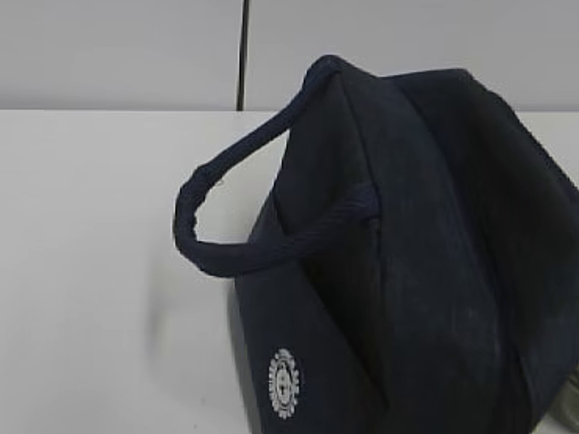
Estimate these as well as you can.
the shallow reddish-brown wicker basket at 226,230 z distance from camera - shallow reddish-brown wicker basket not found
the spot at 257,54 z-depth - 675 millimetres
